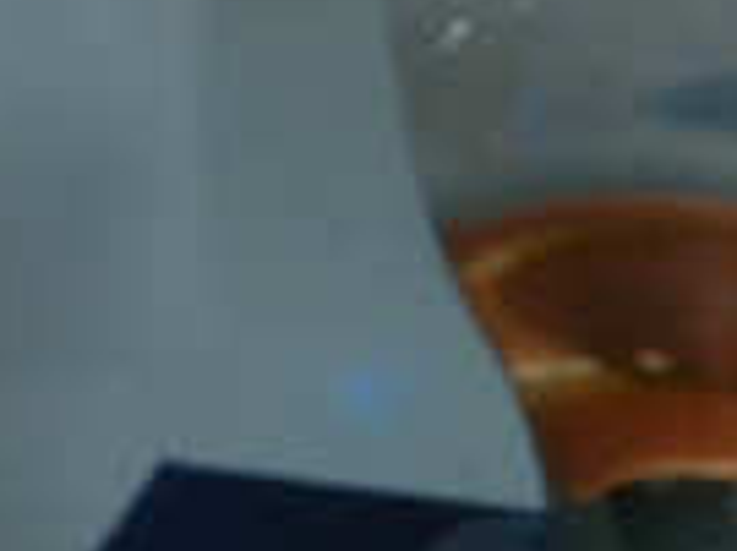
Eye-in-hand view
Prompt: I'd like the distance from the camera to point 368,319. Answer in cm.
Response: I'd say 14.2 centimetres.

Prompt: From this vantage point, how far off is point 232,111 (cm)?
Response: Maybe 14.6 centimetres.

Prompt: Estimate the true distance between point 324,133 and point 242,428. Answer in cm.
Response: Estimated: 2.6 centimetres.

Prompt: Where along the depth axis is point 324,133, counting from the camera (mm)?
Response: 146 millimetres from the camera.

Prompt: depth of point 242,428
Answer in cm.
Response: 14.1 centimetres.

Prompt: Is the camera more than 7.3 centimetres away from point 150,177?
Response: Yes.

